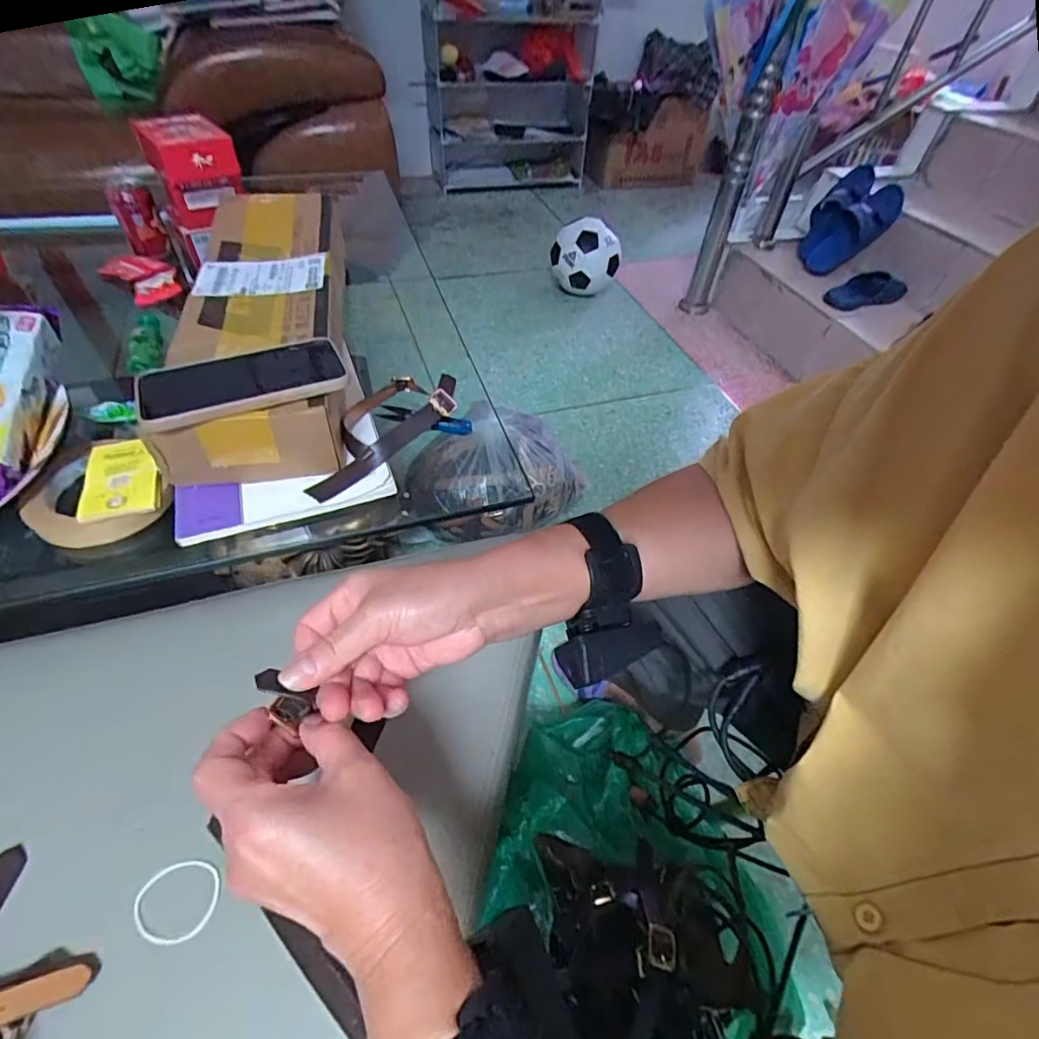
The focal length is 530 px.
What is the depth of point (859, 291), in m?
1.321
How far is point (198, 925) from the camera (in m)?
0.319
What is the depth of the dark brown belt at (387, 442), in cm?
50.9
